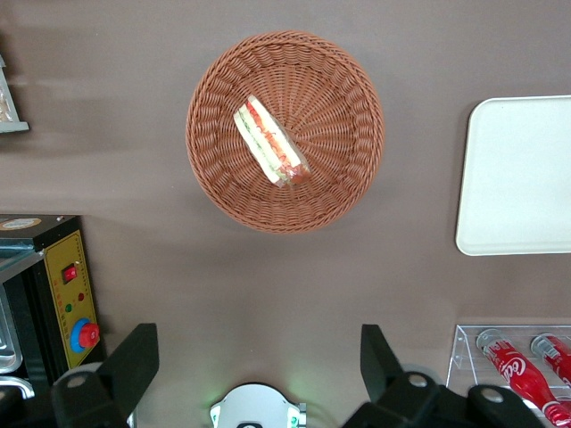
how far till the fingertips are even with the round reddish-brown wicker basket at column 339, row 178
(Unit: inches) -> 16 inches
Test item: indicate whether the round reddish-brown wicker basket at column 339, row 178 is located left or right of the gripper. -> right
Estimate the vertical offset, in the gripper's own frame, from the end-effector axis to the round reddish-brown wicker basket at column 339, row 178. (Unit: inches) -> up 2 inches
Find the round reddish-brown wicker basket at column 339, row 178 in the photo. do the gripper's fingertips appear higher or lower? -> lower
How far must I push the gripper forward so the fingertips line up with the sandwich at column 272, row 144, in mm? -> 325 millimetres
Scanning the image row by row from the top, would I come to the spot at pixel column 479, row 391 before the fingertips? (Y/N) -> N
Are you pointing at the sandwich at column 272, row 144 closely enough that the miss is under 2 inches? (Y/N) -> N
